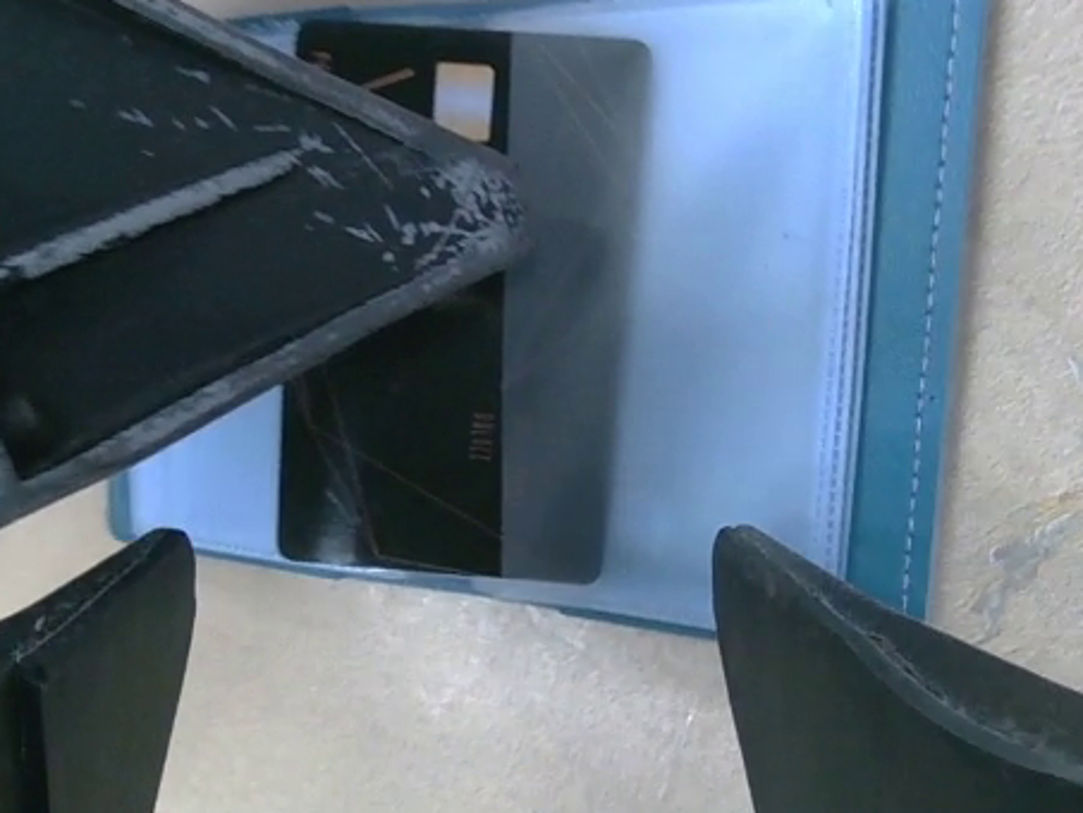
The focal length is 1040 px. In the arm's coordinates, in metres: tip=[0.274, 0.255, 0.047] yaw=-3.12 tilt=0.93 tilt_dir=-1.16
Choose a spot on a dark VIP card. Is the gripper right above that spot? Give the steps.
Dark VIP card: pixel (395, 412)
Where the gripper would land: (516, 527)
Offset right in the image ≈ -0.019 m
Offset up in the image ≈ 0.019 m
Image right, in the arm's axes = (cos(yaw), sin(yaw)) = (cos(-3.12), sin(-3.12)) = (-1.000, -0.022)
Image up, in the arm's axes = (-sin(yaw), cos(yaw)) = (0.022, -1.000)
Move = offset right · image right + offset up · image up = -0.019 · (-1.000, -0.022) + 0.019 · (0.022, -1.000) = (0.019, -0.019) m
Goal = tip + move = (0.274, 0.255) + (0.019, -0.019) = (0.293, 0.236) m
Distance to move = √(0.019² + (-0.019)²) = 0.027 m
Lined up (within 0.02 m)? 0.027 ≥ 0.02, so no
